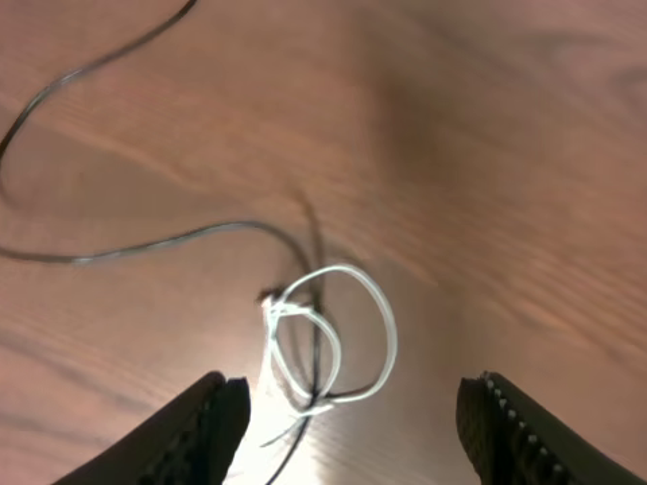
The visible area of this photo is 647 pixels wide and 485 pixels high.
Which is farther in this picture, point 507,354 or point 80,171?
point 80,171

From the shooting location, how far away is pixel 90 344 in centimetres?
39.9

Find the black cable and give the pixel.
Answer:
(82, 259)

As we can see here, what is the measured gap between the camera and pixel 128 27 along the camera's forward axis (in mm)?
420

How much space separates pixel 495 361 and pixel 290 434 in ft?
0.635

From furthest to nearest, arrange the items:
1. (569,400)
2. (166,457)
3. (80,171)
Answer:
(80,171) → (569,400) → (166,457)

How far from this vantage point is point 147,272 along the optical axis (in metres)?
0.402

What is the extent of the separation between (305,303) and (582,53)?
0.356 meters

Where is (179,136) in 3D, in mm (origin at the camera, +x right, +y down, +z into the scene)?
(-131, -97, 410)

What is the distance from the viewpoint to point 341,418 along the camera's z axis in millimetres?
386

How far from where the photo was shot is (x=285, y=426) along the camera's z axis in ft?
1.271

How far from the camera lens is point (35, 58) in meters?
0.421

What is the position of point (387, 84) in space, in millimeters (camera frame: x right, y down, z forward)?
(60, -148, 406)

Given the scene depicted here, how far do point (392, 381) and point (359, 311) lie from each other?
6.9cm

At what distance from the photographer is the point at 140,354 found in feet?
1.303

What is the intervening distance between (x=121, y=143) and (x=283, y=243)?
6.86 inches

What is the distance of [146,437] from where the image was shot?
0.219ft

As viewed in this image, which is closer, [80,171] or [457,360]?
[457,360]
